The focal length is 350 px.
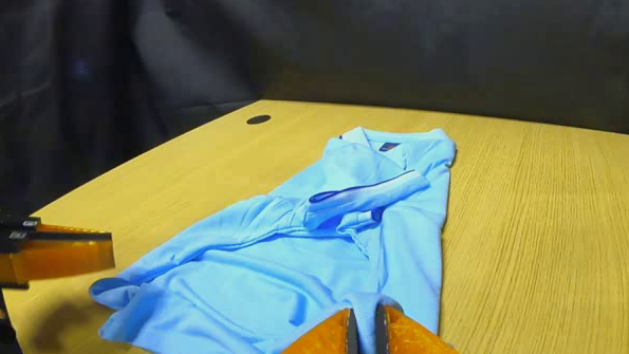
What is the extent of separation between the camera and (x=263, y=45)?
748 mm

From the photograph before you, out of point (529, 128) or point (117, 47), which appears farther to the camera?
point (117, 47)

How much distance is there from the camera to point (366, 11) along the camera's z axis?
57.1 cm

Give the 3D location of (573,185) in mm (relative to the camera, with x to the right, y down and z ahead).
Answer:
(309, 14, 322)

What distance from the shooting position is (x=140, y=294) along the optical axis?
27.5 centimetres

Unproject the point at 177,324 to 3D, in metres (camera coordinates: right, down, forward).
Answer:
(-0.125, 0.144, 0.253)

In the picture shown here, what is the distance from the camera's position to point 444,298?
24.0 centimetres

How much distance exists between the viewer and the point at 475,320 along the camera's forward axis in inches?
8.37

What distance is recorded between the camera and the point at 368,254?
0.969ft

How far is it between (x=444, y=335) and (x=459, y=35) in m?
0.535

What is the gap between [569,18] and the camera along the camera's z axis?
37.1 cm

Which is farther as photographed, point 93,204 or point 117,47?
point 117,47

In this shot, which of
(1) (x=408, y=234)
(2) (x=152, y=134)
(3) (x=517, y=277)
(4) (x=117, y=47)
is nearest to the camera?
(3) (x=517, y=277)

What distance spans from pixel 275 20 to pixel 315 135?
0.337 m

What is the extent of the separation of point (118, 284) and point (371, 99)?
0.598 metres

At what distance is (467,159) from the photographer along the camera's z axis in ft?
1.417

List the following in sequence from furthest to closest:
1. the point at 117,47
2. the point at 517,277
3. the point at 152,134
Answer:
the point at 152,134 > the point at 117,47 > the point at 517,277

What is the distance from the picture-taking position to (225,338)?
0.234 meters

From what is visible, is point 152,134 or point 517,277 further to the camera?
point 152,134

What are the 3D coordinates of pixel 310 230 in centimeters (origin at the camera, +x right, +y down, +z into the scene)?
(-0.5, 6.1, 33.7)

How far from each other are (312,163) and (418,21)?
1.141 ft

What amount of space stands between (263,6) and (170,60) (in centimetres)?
37.9

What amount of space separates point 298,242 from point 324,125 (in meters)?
0.363
